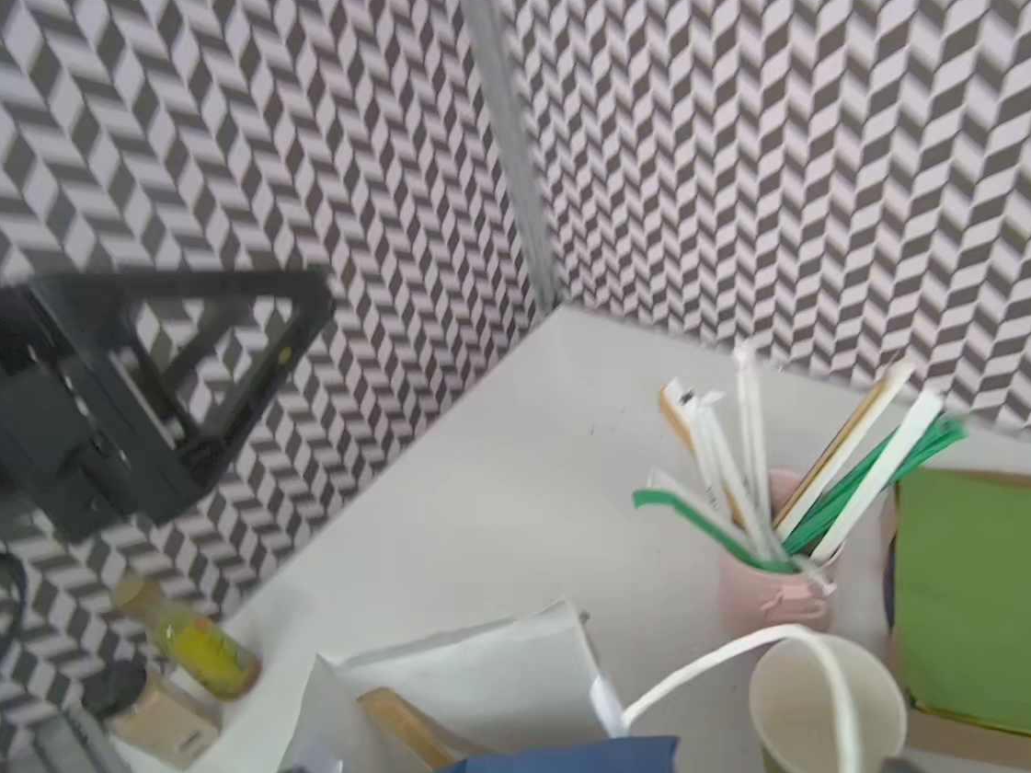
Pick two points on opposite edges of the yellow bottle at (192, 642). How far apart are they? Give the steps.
Actual size ≈ 14.2 cm
Edge pixels: (117, 583), (250, 688)
Size in pixels = √((250 - 117)² + (688 - 583)²) = 169 px
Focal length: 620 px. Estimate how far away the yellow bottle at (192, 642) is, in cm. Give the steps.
Depth = focal length × actual size / size in pixels = 620 × 14.2 / 169 = 52.1 cm
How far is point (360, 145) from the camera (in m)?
0.682
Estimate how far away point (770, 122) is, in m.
0.566
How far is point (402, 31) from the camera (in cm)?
67.7
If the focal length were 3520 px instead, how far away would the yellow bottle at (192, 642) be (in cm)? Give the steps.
Depth = focal length × actual size / size in pixels = 3520 × 14.2 / 169 = 295.8 cm
